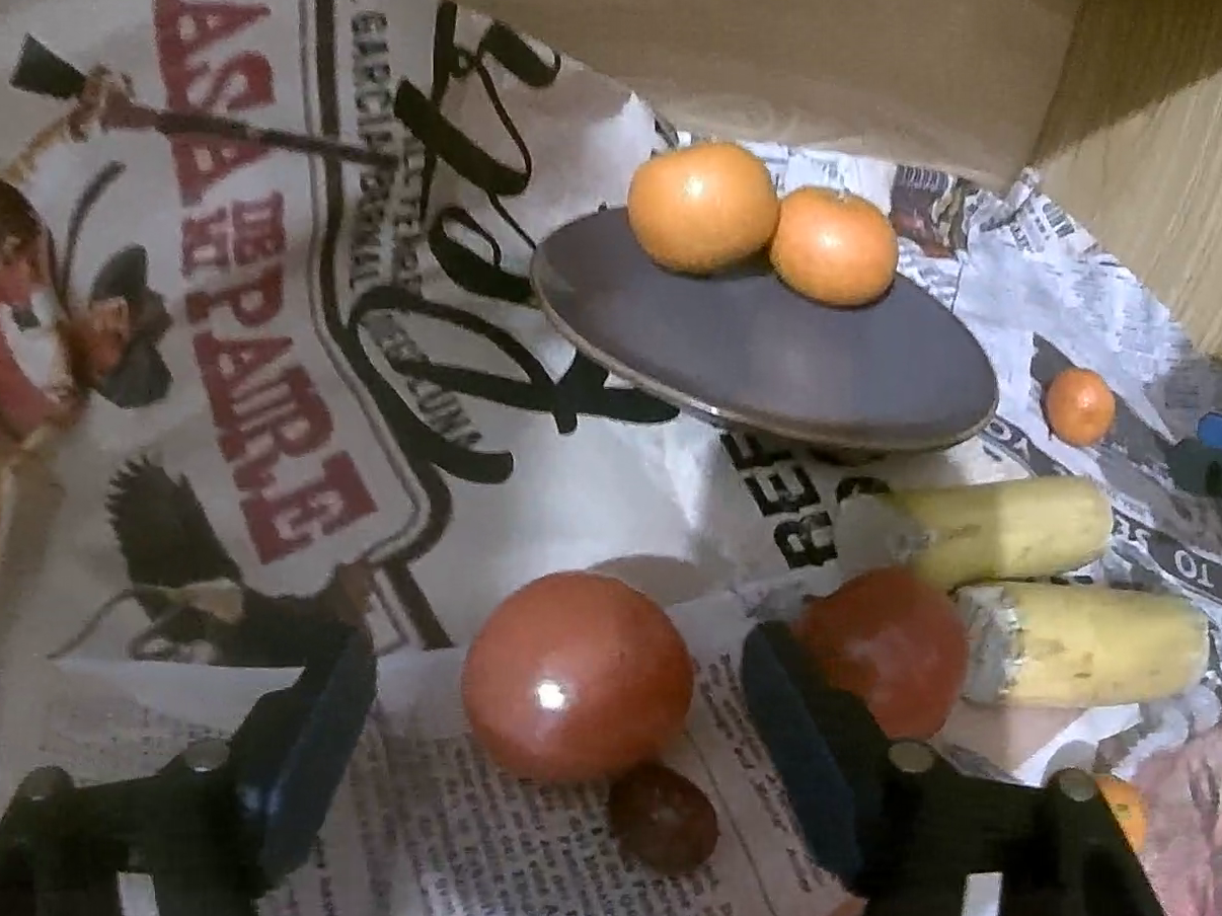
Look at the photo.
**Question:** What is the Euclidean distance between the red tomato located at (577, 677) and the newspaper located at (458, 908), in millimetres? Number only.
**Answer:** 56

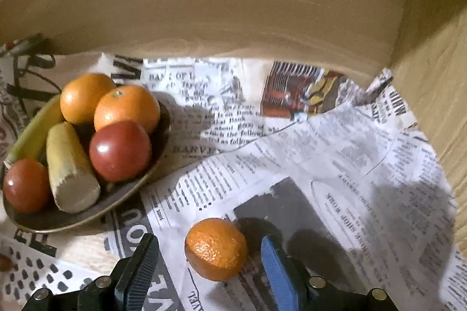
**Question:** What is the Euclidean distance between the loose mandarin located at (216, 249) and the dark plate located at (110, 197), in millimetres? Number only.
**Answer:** 87

